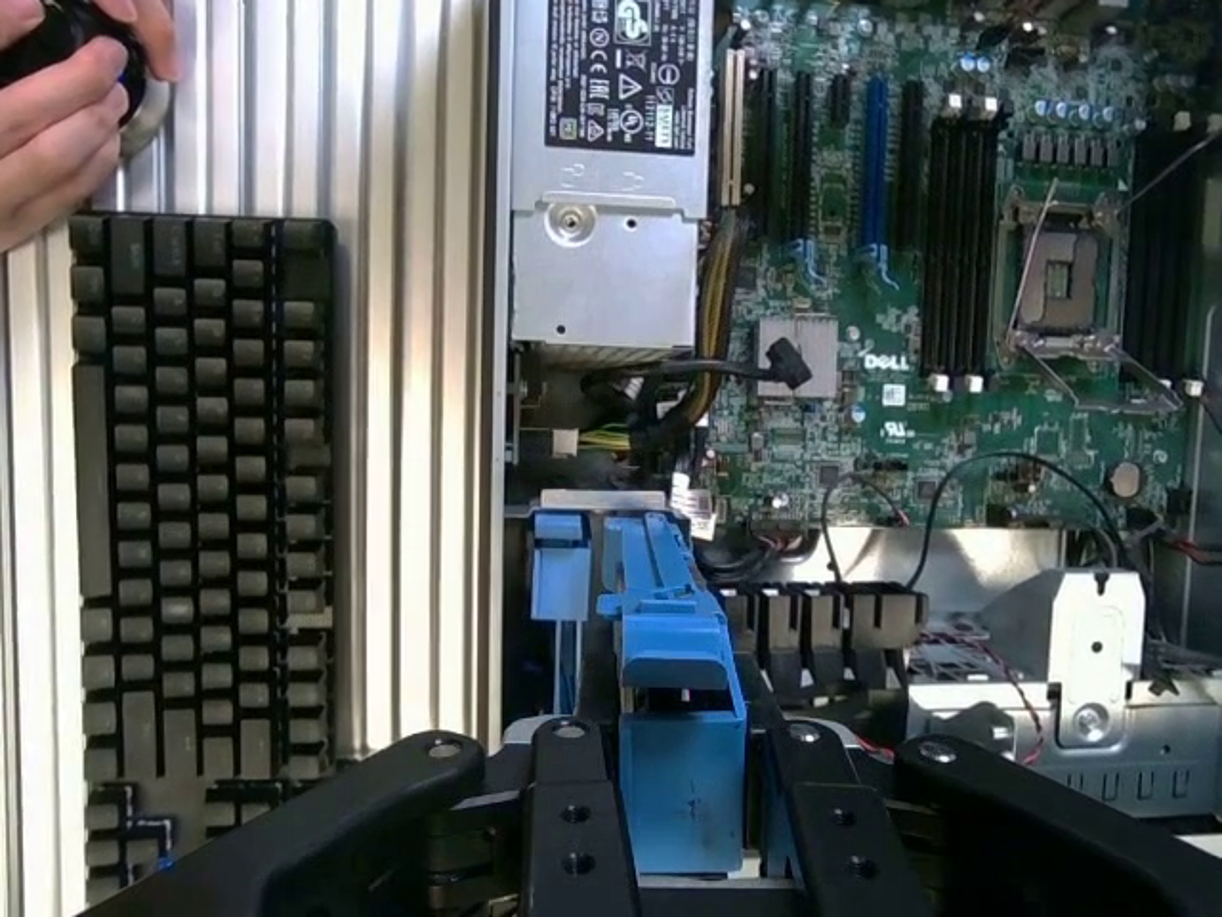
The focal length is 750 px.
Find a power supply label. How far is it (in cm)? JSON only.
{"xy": [621, 56], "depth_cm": 24.9}
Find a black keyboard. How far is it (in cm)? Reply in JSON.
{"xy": [201, 323], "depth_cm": 36.7}
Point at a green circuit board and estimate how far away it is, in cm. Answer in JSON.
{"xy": [778, 449], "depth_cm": 42.1}
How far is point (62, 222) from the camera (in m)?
0.388
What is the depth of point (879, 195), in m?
0.409
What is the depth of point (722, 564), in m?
0.414
